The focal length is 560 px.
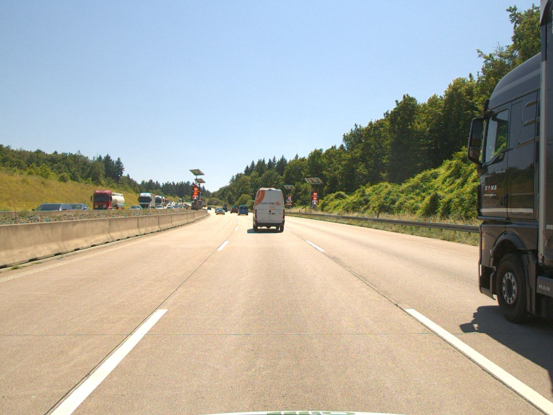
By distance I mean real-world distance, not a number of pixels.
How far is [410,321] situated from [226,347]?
2751 mm

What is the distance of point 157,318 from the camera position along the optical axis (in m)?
8.04

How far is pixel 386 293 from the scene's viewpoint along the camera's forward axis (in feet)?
33.0

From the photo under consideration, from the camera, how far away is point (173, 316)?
26.1 feet

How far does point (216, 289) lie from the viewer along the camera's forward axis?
10.5 meters

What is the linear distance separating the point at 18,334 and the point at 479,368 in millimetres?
5310

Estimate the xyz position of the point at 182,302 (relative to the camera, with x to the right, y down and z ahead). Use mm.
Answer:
(-1531, 1479, 9123)

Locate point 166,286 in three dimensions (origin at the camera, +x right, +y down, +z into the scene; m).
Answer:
(-2.17, 1.48, 10.98)

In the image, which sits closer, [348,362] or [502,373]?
[502,373]

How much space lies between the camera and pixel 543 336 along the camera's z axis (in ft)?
22.1

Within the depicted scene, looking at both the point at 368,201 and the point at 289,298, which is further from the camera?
the point at 368,201

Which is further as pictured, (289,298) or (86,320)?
(289,298)

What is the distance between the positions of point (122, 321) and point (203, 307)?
1403mm

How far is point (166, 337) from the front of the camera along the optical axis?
669 cm

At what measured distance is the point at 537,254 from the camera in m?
7.14

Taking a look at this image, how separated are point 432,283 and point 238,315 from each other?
16.7 feet

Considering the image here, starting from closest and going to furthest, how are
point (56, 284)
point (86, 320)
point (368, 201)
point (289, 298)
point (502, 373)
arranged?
1. point (502, 373)
2. point (86, 320)
3. point (289, 298)
4. point (56, 284)
5. point (368, 201)

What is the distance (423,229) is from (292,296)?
2481 centimetres

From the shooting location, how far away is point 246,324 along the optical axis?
7.33m

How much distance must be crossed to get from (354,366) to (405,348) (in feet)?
3.13

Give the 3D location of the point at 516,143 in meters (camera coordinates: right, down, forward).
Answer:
(3.27, -0.84, 7.57)

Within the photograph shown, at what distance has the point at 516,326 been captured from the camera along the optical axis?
23.8 feet

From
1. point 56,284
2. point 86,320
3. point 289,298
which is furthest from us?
point 56,284
